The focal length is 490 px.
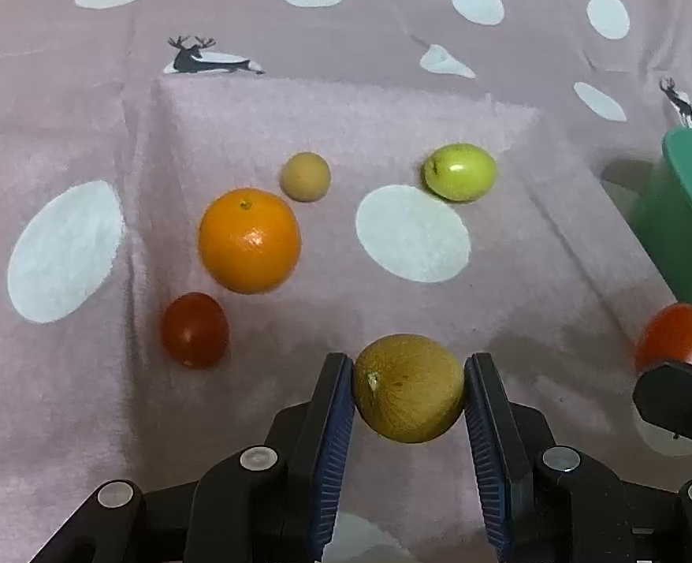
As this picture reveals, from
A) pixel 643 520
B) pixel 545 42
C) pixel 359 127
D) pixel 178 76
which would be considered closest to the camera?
pixel 643 520

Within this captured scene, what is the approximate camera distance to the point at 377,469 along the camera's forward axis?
185 millimetres

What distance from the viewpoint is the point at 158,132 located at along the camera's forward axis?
235 millimetres

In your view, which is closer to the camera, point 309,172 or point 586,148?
point 309,172

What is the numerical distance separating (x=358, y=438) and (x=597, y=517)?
0.452 ft

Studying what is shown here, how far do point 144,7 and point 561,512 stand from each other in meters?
0.453

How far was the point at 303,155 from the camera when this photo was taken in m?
0.255

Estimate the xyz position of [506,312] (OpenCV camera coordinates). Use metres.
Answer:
(0.085, 0.017, 0.248)

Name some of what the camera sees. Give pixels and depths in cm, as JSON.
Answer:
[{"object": "small tan fruit", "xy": [306, 177], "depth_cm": 25.2}, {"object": "green fruit", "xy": [459, 170], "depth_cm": 27.1}, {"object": "small red tomato", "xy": [193, 330], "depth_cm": 18.0}, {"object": "brownish-yellow round fruit", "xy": [408, 387], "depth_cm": 10.7}]

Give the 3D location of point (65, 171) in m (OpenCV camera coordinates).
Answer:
(-0.145, -0.052, 0.215)

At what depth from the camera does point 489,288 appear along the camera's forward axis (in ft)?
0.839

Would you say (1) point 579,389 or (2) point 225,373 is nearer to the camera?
(2) point 225,373

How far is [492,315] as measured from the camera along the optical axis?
0.245 metres

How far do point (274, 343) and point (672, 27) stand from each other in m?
0.675

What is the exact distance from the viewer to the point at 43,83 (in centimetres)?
26.7

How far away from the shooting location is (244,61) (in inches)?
12.78

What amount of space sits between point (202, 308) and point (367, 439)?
0.276 feet

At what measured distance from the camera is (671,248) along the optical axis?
0.244 meters
